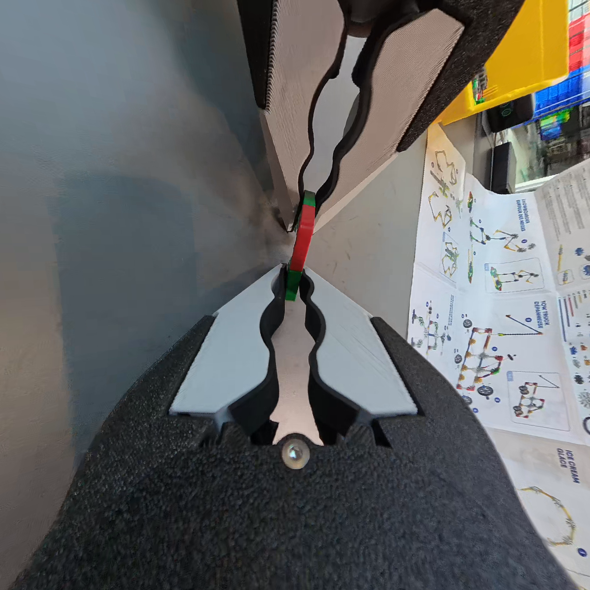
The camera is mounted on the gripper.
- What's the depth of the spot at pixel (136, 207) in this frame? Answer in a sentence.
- The distance from the camera to the spot at pixel (136, 207) comes out to 10.5 centimetres.
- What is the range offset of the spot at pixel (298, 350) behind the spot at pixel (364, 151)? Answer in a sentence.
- The camera's distance to the spot at pixel (298, 350) is greater than its distance to the spot at pixel (364, 151) by 5.5 centimetres.
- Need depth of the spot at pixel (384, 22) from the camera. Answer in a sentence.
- The spot at pixel (384, 22) is at a depth of 9.0 centimetres.
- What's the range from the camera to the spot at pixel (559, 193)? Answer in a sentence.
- Looking through the camera, the spot at pixel (559, 193) is about 37.2 centimetres away.
